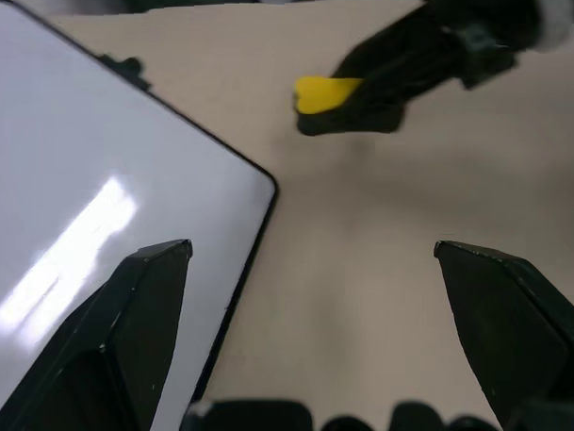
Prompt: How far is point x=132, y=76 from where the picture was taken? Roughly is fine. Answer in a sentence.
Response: In camera coordinates, point x=132, y=76 has a depth of 23 cm.

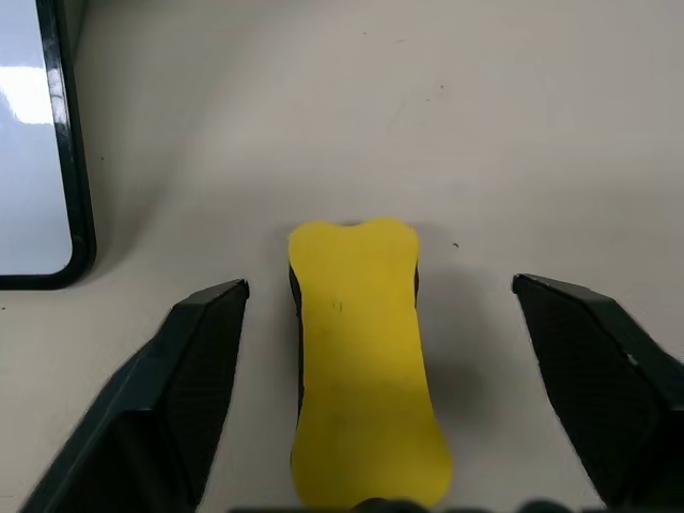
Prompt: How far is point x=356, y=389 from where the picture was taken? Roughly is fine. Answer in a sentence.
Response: In camera coordinates, point x=356, y=389 has a depth of 10 cm.

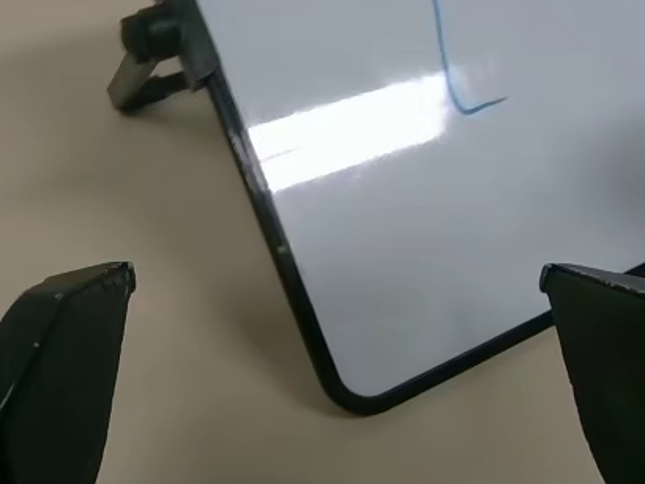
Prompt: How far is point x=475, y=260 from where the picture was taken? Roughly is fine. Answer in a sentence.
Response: In camera coordinates, point x=475, y=260 has a depth of 18 cm.

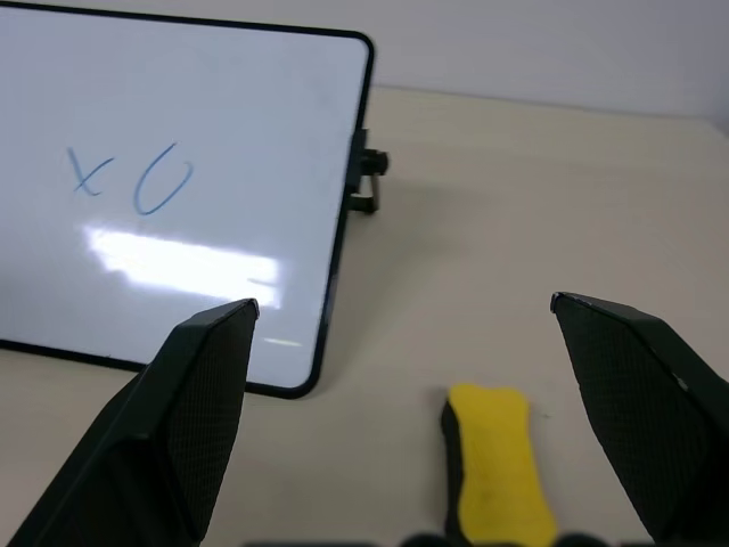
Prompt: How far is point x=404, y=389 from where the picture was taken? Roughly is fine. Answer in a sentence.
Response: In camera coordinates, point x=404, y=389 has a depth of 22 cm.

